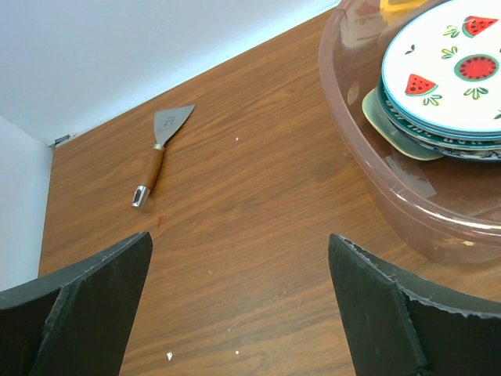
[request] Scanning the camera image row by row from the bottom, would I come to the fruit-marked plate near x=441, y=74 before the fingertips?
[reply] No.
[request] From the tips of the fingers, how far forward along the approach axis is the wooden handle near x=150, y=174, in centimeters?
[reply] 27.2 cm.
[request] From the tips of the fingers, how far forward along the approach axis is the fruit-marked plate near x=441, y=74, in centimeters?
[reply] 25.2 cm.
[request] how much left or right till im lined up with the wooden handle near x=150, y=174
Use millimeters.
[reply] Left by 161 mm.
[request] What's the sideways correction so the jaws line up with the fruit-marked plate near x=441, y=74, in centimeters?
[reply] Right by 22.5 cm.
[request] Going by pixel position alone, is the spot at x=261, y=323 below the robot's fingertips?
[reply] Yes.
